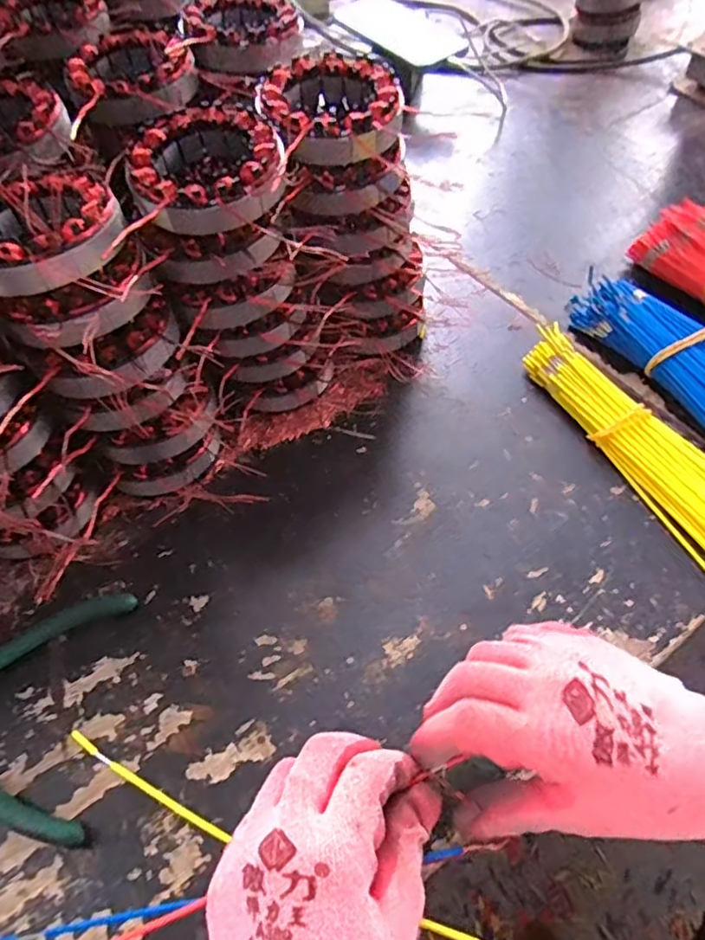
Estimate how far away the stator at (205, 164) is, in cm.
35.7
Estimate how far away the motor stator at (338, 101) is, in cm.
38.1
